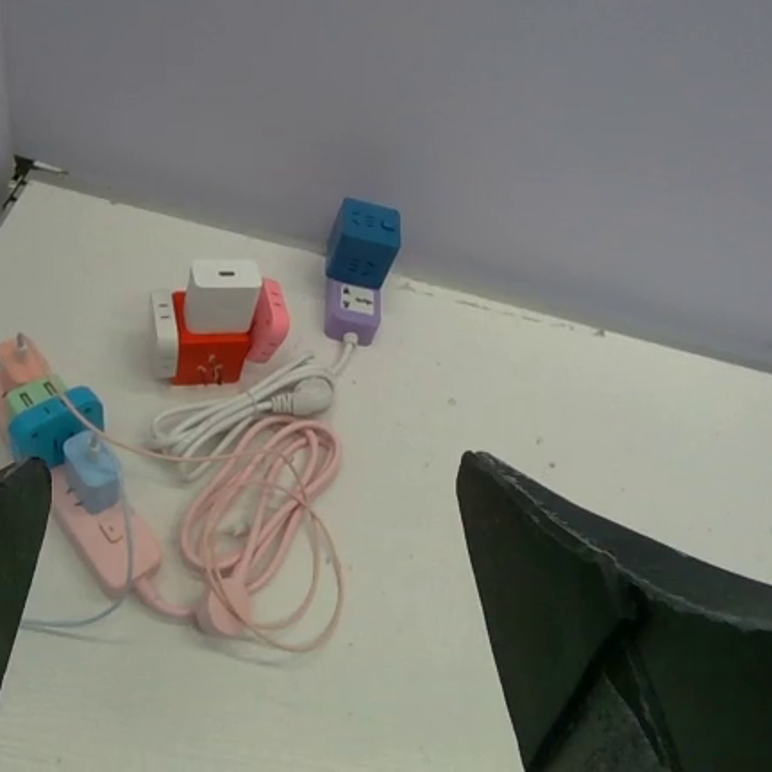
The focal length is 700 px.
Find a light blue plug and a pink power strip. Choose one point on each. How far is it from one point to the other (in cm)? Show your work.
Light blue plug: at (93, 467), depth: about 46.5 cm
Pink power strip: at (97, 538), depth: about 48.0 cm
Offset across the image: about 5.2 cm
Depth offset = 48.0 - 46.5 = 1.5 cm
Total distance = sqrt(offset across the image^2 + depth offset^2) = sqrt(5.2^2 + 1.5^2) = 5.4 cm
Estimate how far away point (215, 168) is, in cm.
74.7
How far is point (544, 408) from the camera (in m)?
0.696
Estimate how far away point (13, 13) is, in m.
0.652
